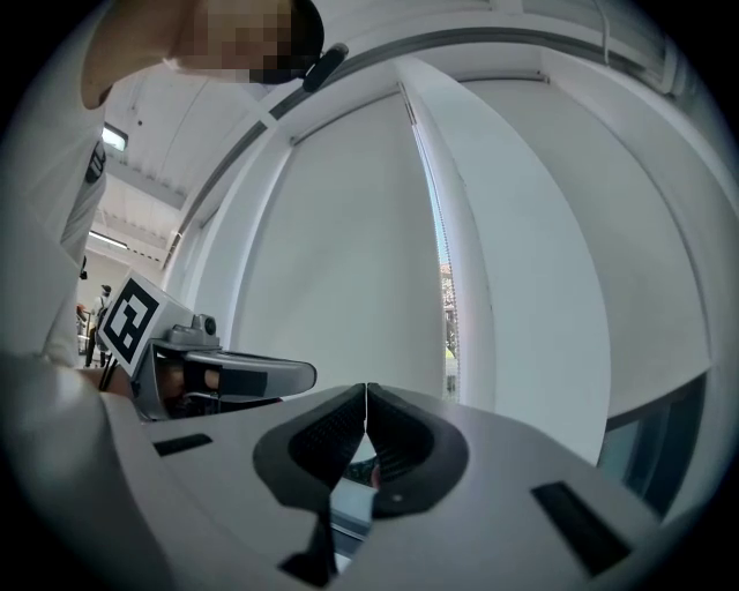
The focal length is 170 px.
Prompt: Please verify whether the lens is less than 200 millimeters from the roller blind at x=334, y=244.
(A) No
(B) Yes
Response: A

Prompt: What's the camera's distance to the surface at x=315, y=334?
(A) 212 millimeters
(B) 398 millimeters
Response: B

Prompt: How far does the camera sit from the surface at x=352, y=345?
(A) 41 millimeters
(B) 172 millimeters
(C) 84 millimeters
(D) 351 millimeters
Response: D

Prompt: Need to know the nearer one: the surface at x=338, y=178 or the surface at x=411, y=244.
(A) the surface at x=338, y=178
(B) the surface at x=411, y=244
Response: B

Prompt: Report the depth difference of the surface at x=311, y=165 with respect to the surface at x=295, y=246.
(A) 137 millimeters
(B) 340 millimeters
(C) 216 millimeters
(D) 87 millimeters
Response: A

Prompt: Tell me how far into the scene the surface at x=425, y=238 sits, measured from the camera.
(A) 35 millimeters
(B) 75 millimeters
(C) 160 millimeters
(D) 343 millimeters
Response: D

Prompt: How far is the roller blind at x=334, y=244 located from the surface at x=295, y=246?
(A) 90 millimeters
(B) 163 millimeters
Response: B

